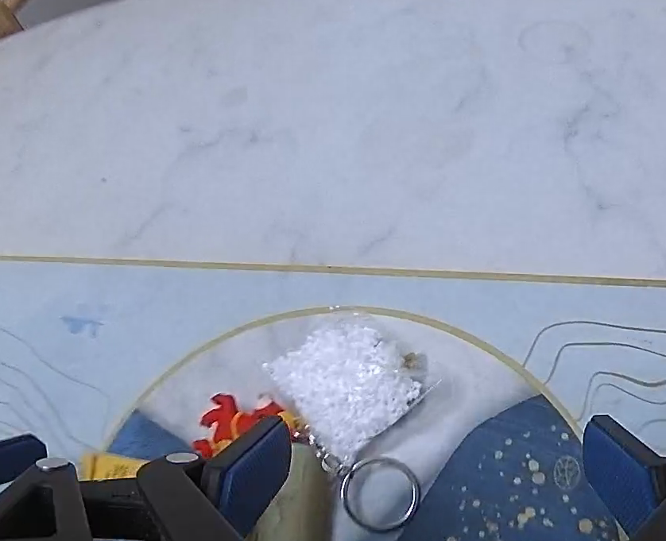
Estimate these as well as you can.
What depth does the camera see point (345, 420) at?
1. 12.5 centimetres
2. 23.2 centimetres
2. 23.2 centimetres

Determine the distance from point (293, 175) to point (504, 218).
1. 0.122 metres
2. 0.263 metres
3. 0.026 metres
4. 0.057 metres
1. 0.122 metres

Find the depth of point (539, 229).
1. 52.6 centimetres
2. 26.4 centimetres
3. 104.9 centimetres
2. 26.4 centimetres

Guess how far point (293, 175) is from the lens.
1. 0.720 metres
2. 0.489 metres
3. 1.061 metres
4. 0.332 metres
4. 0.332 metres

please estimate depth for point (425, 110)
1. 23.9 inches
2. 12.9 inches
2. 12.9 inches

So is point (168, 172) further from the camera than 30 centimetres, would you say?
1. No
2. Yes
2. Yes

